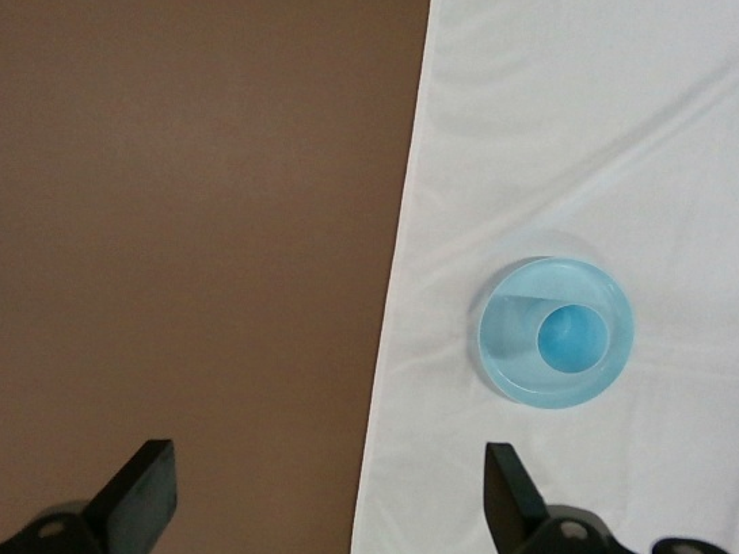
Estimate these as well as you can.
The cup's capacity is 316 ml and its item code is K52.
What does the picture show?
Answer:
A light blue cup sits on a matching plate on a white cloth beside a brown surface, with two dark gripper fingers at the bottom edge.
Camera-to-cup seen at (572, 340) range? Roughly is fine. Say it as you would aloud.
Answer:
sixty-one centimetres
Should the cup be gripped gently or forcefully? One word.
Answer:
Gently
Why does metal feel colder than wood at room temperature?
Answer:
Metal conducts heat away from your hand faster than wood does.
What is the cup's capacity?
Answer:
316 ml
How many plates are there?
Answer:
There is one plate.
